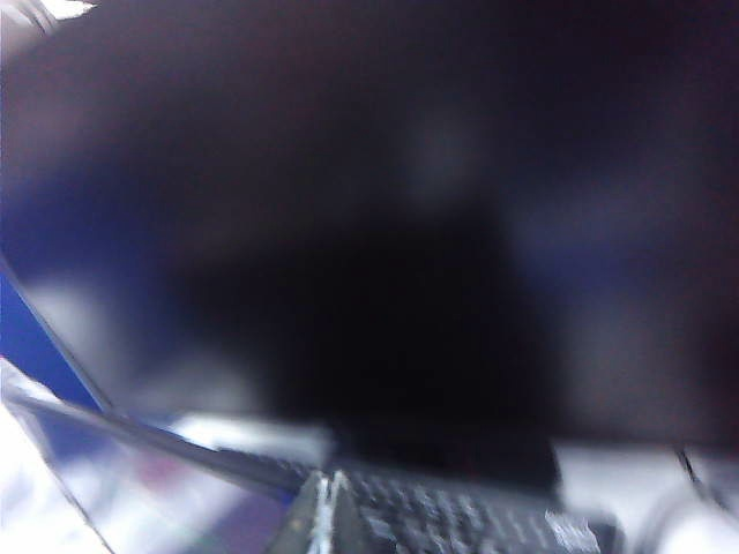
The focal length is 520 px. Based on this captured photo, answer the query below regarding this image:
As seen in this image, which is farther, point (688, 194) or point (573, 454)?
point (573, 454)

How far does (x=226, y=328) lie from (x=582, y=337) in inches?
10.10

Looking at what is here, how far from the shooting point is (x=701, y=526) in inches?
14.90

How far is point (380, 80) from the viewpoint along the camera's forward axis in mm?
243

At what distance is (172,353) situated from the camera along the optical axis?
1.502 feet

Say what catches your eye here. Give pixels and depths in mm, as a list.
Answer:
- blurred keyboard (462, 521): 406 mm

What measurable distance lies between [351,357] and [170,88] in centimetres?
20.1

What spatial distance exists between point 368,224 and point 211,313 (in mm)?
173

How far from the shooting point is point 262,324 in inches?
15.05

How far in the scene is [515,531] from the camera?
383 mm

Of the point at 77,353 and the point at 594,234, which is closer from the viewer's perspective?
the point at 594,234

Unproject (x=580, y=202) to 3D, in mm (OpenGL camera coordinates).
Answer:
(91, 32, -235)

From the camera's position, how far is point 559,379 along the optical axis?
0.298m

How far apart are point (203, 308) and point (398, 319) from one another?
165 millimetres

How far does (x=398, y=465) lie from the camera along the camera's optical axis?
474mm

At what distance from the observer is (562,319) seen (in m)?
0.274

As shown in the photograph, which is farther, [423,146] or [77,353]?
[77,353]

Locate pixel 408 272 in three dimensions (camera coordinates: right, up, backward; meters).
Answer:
(0.018, 0.001, -0.299)
